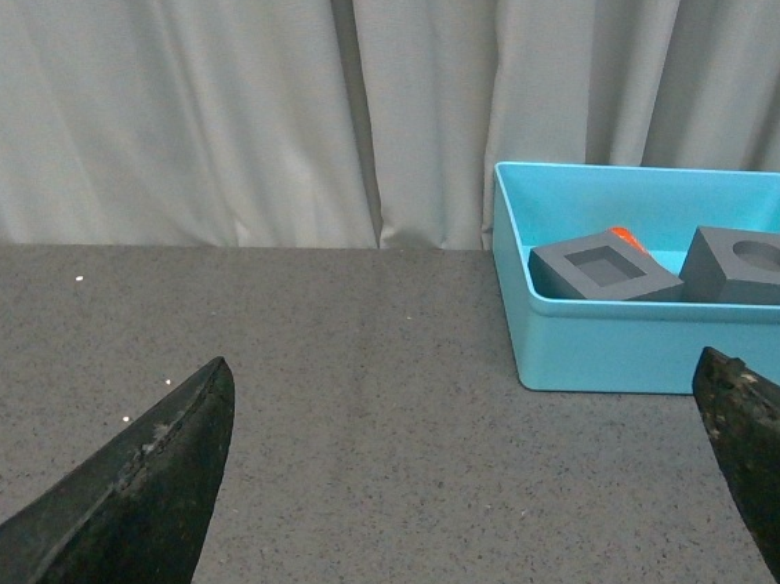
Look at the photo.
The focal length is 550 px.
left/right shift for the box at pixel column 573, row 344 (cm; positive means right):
11.7
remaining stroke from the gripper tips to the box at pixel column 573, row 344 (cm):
25.2
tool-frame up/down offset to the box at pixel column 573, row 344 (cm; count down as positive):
18.9
